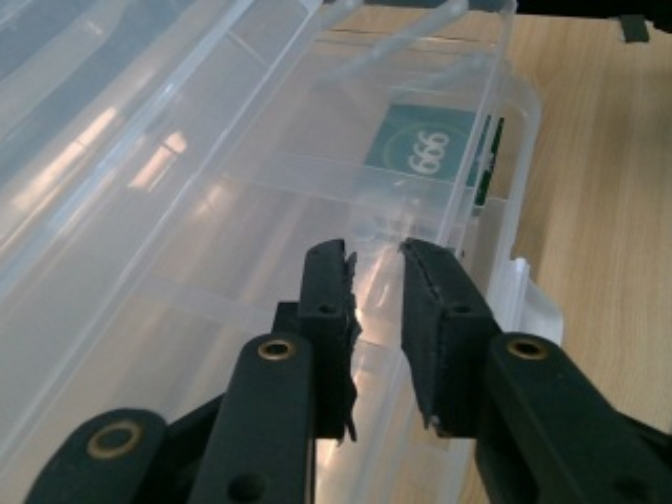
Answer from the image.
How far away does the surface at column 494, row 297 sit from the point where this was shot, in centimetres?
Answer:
19.8 centimetres
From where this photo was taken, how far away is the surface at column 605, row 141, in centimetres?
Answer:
36.4 centimetres
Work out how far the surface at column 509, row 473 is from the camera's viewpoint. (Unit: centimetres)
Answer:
6.9 centimetres
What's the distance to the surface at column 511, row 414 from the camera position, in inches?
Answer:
2.5 inches
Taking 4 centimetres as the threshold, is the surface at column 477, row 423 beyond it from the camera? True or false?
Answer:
true
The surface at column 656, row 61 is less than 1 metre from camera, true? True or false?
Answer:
true
